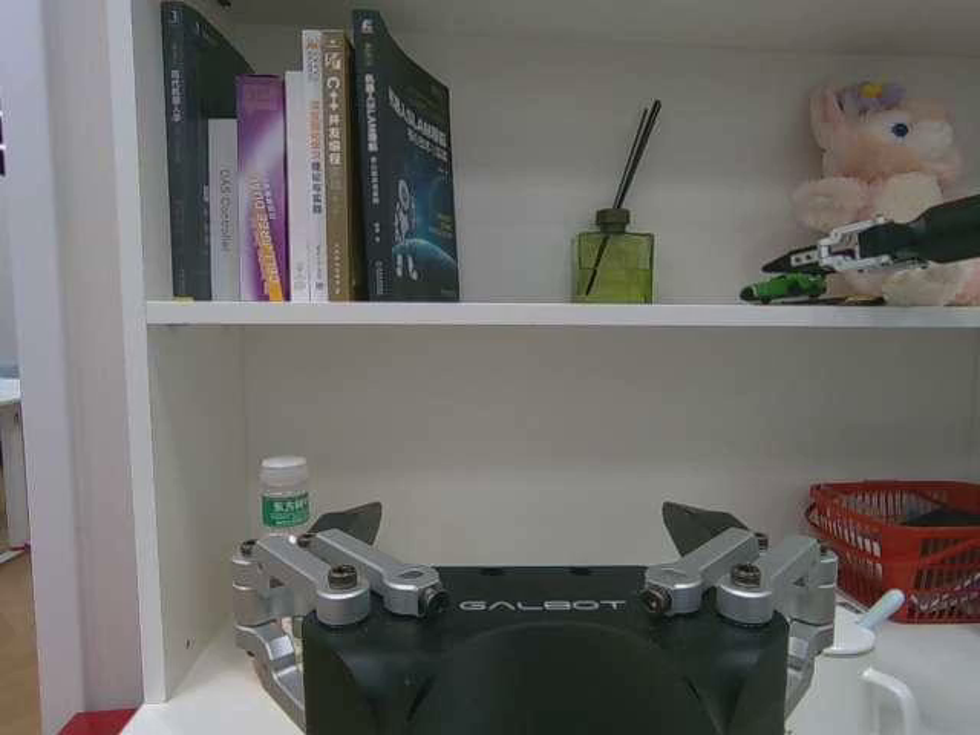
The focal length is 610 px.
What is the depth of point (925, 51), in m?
0.75
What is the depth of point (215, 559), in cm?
63.6
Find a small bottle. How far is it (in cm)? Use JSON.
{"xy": [614, 259], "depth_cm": 71.9}
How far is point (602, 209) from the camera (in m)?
0.72
